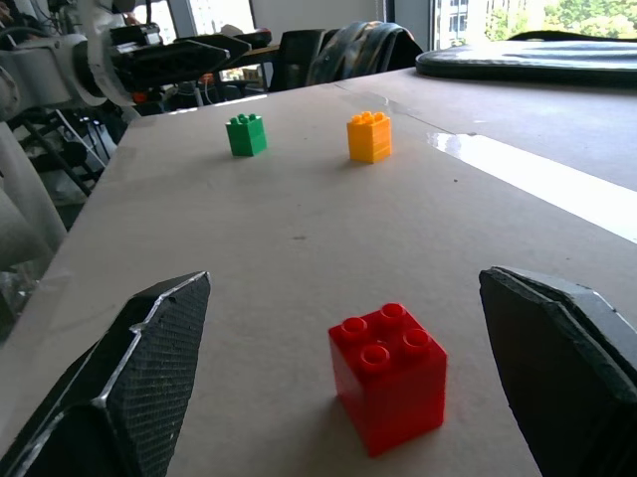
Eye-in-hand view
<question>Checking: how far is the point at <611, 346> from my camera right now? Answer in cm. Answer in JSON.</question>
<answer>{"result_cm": 6.2}</answer>
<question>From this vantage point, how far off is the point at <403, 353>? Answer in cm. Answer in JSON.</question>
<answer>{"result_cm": 12.8}</answer>
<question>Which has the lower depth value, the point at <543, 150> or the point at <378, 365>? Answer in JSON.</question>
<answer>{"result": "point at <378, 365>"}</answer>
